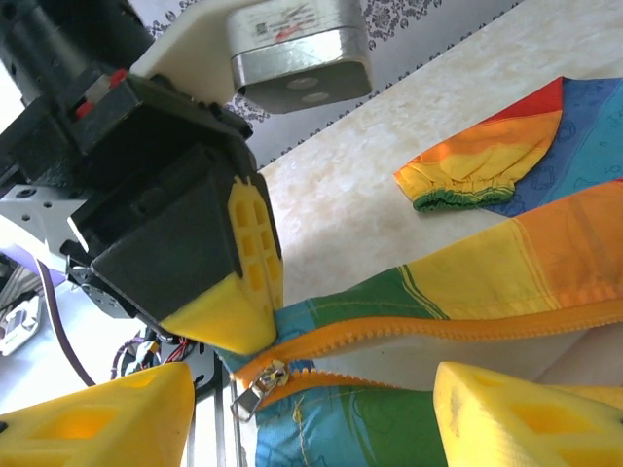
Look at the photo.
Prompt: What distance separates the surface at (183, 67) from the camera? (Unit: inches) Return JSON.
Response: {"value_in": 5.0}

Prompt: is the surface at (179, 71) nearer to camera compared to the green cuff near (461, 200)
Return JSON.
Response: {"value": true}

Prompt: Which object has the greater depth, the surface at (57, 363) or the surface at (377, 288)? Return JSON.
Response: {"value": "surface at (57, 363)"}

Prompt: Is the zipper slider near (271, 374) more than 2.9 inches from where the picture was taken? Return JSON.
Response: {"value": true}

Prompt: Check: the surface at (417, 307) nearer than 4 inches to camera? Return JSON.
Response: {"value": false}

